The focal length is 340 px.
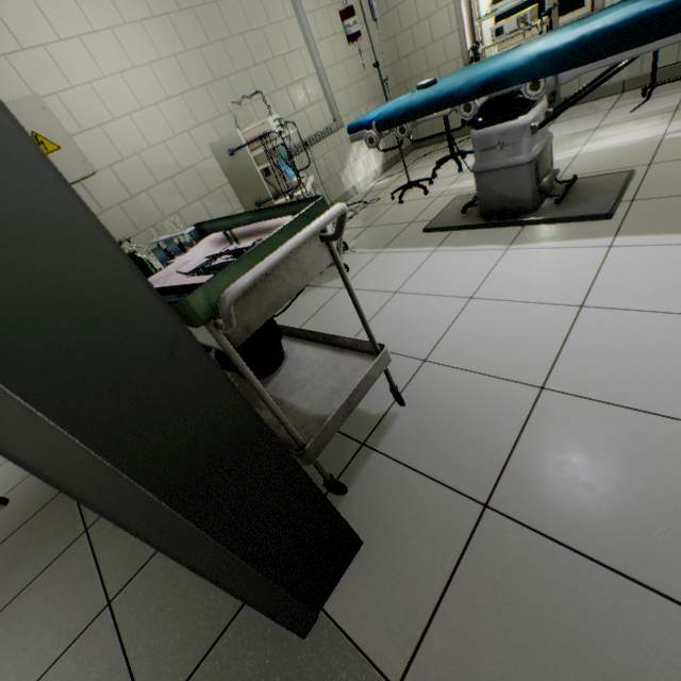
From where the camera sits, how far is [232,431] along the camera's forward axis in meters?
0.69

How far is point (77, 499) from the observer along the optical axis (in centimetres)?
52

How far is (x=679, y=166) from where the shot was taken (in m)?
2.02

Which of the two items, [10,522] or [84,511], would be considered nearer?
[84,511]

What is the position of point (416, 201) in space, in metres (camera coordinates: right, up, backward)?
(0.75, 1.37, -3.36)

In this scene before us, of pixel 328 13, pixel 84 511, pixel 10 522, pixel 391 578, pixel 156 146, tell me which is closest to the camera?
pixel 391 578

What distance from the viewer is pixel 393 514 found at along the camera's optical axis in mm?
1118

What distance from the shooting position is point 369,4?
2.78 metres

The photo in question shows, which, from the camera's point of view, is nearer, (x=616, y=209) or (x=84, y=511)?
(x=84, y=511)

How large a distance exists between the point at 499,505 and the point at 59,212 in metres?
1.22

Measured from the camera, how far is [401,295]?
2135mm

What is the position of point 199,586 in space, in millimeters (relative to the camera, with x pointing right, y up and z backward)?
(-493, -860, -1189)

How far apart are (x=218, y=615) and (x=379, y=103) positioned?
538cm

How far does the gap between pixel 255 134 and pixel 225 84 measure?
60.0 inches

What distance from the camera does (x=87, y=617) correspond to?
127 cm

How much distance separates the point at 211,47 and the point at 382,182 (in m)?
2.27

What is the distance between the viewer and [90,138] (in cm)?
255

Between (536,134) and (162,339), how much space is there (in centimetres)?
242

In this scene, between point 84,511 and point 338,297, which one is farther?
point 338,297

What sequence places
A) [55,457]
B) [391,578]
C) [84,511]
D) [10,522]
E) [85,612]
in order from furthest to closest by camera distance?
[10,522]
[84,511]
[85,612]
[391,578]
[55,457]

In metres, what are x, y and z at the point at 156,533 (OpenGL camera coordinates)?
(-0.33, -0.35, -0.61)

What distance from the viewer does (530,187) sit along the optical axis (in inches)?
83.3

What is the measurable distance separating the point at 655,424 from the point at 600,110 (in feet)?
12.2
